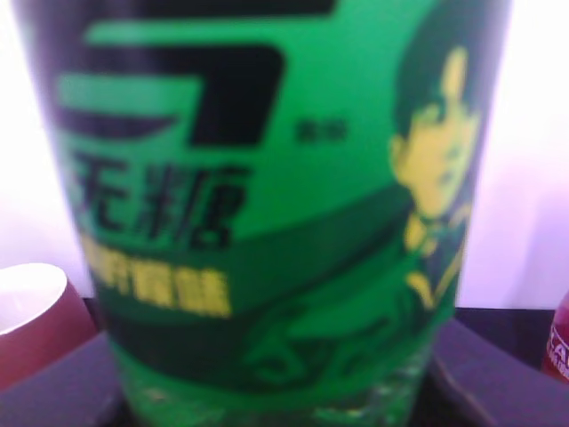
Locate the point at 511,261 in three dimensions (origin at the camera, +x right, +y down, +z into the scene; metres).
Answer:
(0.190, 0.055, 0.371)

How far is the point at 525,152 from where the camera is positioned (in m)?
0.330

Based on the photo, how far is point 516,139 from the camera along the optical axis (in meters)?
0.325

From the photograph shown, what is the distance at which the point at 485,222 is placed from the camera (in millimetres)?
359

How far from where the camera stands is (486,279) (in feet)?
1.240

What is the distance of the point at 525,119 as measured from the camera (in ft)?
1.040

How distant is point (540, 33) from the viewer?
288mm

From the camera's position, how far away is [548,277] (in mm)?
376

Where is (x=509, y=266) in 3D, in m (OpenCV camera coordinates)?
(0.189, 0.059, 0.372)

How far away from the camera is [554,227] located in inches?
14.16

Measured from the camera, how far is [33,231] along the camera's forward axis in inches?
17.44
